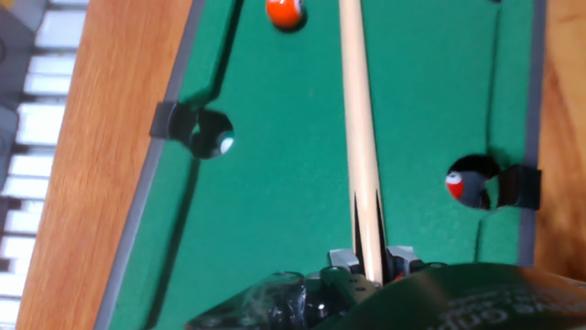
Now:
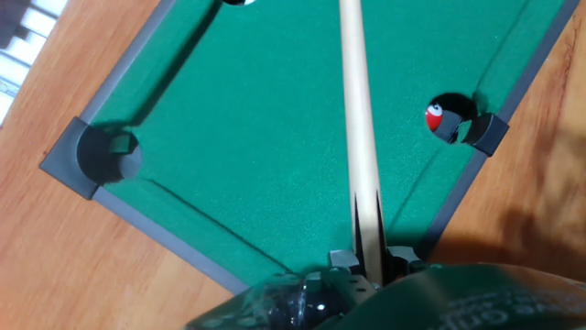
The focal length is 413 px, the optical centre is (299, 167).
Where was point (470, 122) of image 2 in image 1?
[496, 178]
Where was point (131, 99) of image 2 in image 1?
[136, 299]
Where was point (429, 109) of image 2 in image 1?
[447, 180]
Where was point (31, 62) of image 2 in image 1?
[21, 287]
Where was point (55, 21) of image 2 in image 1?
[34, 235]
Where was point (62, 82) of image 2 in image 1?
[58, 296]
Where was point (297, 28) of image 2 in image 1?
[282, 154]
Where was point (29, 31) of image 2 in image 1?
[10, 255]
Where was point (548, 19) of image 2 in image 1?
[525, 52]
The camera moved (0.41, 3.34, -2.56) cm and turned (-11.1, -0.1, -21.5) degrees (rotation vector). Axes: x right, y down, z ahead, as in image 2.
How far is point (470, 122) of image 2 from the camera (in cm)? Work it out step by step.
In image 1: (496, 178)
Lens distortion: small
Without the rotation = (496, 178) rotated by (11.1, 0.1, 21.5) degrees = (493, 171)
Parallax in y = 171 − 122 = 49 px
Pixels from centre = 171 − 167 = 4 px
Depth = (focal length × move down − pixels from centre × move ahead) ÷ parallax = (413 × 3.34 − 4 × (-2.56)) ÷ 49 = (1379.42 − (-10.24)) ÷ 49 = 1389.66 ÷ 49 = 28.4 cm
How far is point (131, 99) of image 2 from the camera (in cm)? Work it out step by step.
In image 1: (136, 299)
Lens distortion: small
Without the rotation = (136, 299) rotated by (11.1, 0.1, 21.5) degrees = (120, 151)
Parallax in y = 151 − 99 = 52 px
Pixels from centre = 151 − 167 = -16 px
Depth = (focal length × move down − pixels from centre × move ahead) ÷ parallax = (413 × 3.34 − (-16) × (-2.56)) ÷ 52 = (1379.42 − 40.96) ÷ 52 = 1338.46 ÷ 52 = 25.7 cm
